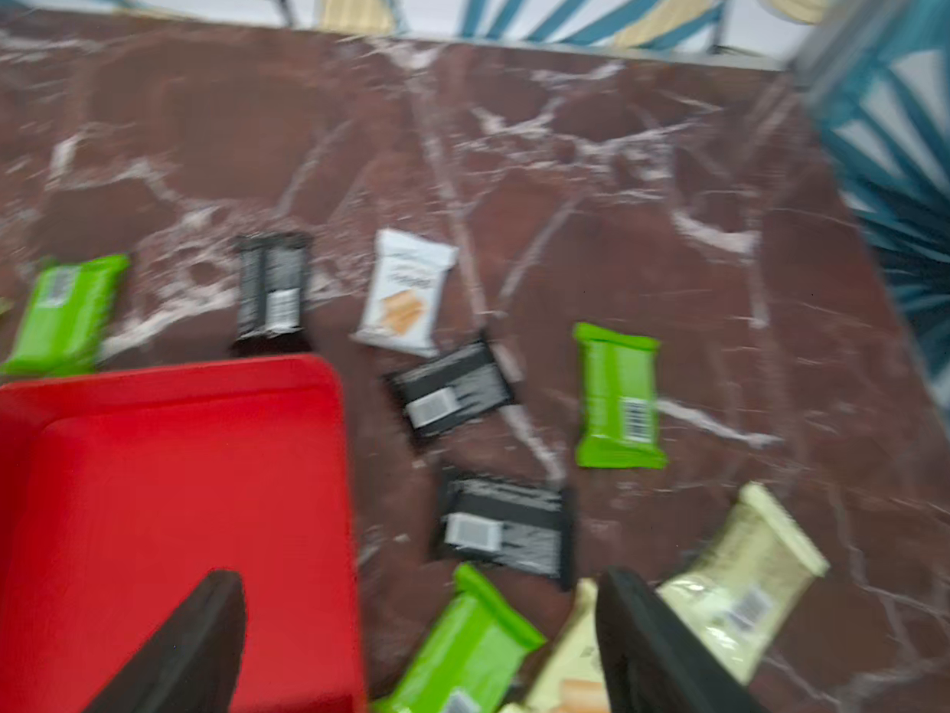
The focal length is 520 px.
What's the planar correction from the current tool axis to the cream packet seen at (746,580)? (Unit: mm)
Move 182 millimeters to the right and 171 millimeters down.
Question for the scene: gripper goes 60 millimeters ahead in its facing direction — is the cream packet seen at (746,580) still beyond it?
yep
